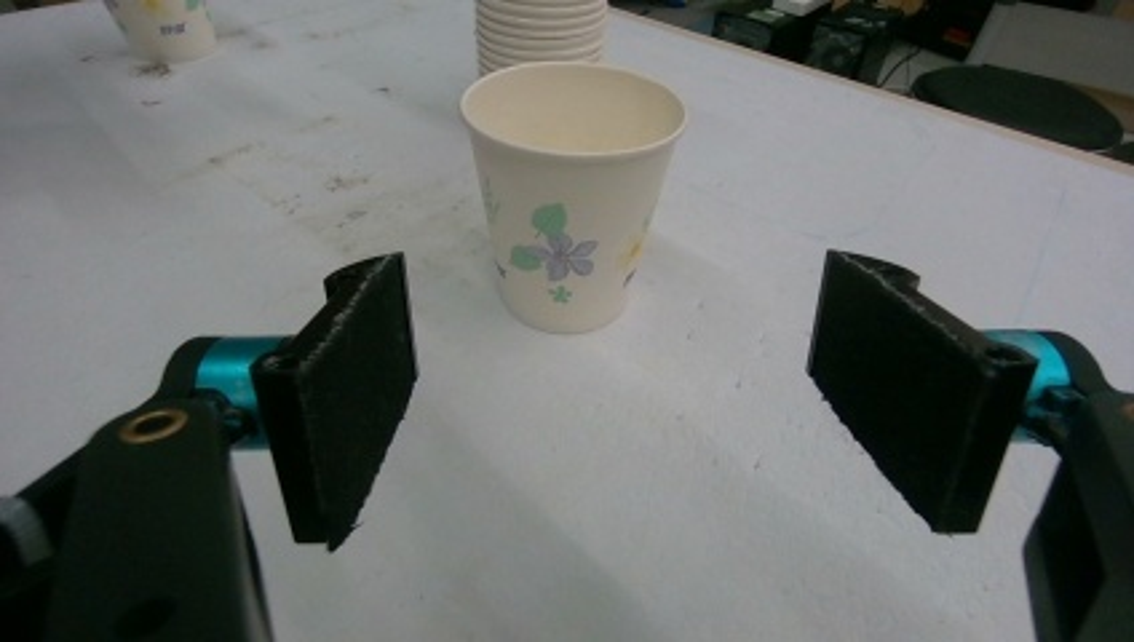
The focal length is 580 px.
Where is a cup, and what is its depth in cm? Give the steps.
Pixel: (576, 124)
Edges: (562, 61), (616, 315)
Apparent span = sqrt((616 - 562)^2 + (315 - 61)^2) = 260 px
True span: about 9.7 cm
Depth = focal length * true span / apparent span = 580 * 9.7 / 260 = 21.6 cm
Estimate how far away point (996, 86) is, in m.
1.004
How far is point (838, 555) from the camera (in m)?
0.166
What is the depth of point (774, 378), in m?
0.213
